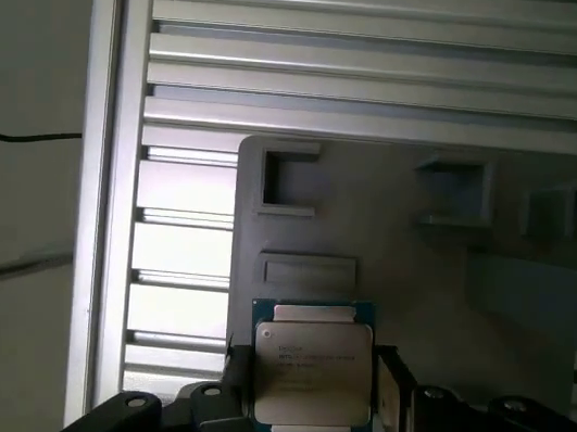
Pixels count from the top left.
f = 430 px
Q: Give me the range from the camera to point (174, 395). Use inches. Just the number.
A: 10.7
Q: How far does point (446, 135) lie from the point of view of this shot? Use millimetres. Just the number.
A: 272
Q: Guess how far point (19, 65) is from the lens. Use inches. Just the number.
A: 43.2
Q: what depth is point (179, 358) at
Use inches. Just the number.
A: 10.7
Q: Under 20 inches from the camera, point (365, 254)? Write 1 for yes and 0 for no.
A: 1
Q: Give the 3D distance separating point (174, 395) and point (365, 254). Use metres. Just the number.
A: 0.152
